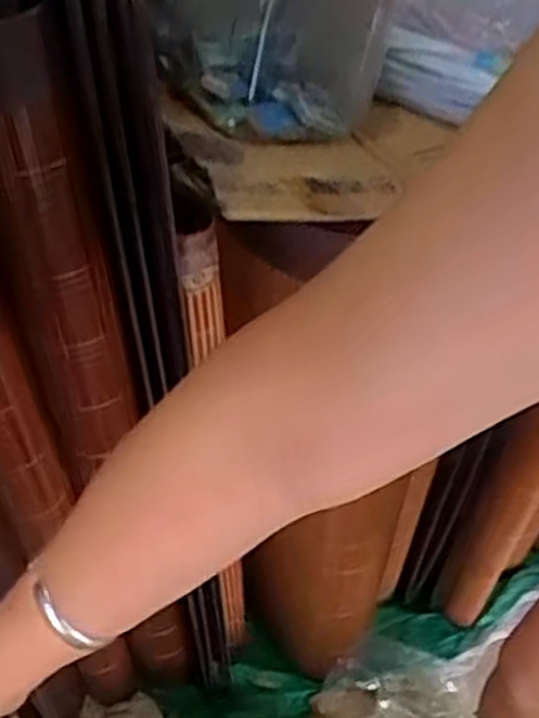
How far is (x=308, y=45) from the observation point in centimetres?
78.1

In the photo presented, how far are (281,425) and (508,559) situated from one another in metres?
1.07

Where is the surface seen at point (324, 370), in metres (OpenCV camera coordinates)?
(0.020, 0.005, 0.320)

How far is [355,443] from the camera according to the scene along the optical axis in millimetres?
331

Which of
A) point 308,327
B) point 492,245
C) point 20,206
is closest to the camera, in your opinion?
point 492,245

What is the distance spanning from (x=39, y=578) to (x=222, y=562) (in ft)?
0.31

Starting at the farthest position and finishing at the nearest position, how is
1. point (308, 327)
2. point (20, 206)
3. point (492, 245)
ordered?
point (20, 206), point (308, 327), point (492, 245)

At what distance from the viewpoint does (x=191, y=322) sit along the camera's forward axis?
68.7cm

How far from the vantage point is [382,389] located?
31.4 cm

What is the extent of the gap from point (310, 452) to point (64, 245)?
295 mm

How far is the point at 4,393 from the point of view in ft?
2.11

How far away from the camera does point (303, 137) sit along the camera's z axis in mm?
709

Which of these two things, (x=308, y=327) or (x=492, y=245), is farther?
(x=308, y=327)

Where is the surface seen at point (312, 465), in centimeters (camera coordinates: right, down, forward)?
(1.7, 4.3, 34.4)

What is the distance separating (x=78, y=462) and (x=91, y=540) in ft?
1.15

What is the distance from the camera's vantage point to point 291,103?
0.71 m

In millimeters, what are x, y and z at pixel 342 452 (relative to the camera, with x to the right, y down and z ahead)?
(28, 37, 337)

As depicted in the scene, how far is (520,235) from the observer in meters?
0.28

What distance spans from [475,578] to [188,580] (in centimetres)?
98.7

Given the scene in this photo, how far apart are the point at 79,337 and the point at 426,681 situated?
77.7cm

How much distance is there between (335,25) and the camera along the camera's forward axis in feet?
2.55

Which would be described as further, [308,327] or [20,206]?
[20,206]
